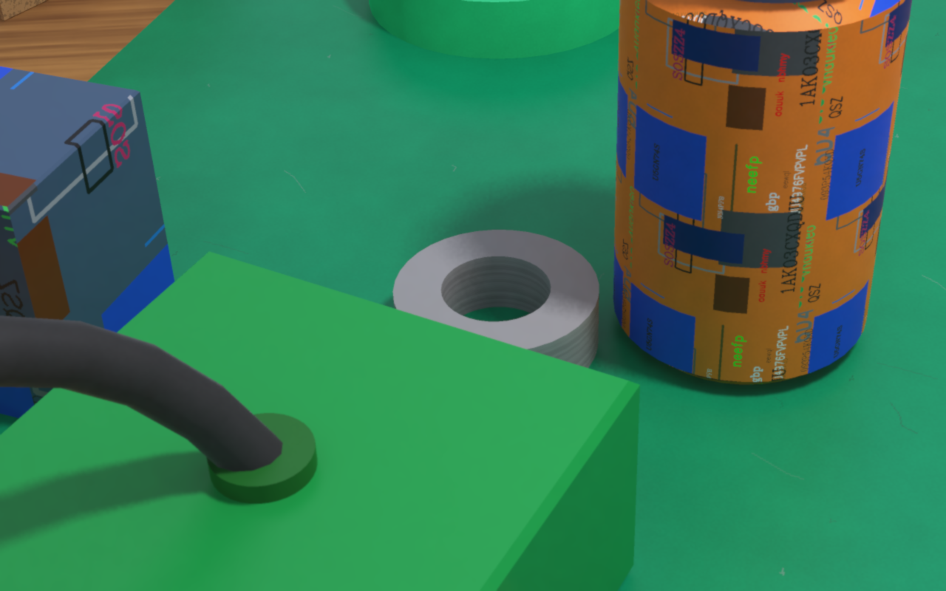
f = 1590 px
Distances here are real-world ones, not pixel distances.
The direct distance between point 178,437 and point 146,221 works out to 0.133 m.
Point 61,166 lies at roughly 0.422 m from the camera.
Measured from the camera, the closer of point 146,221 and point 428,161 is point 146,221.
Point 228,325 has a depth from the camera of 0.382 m.
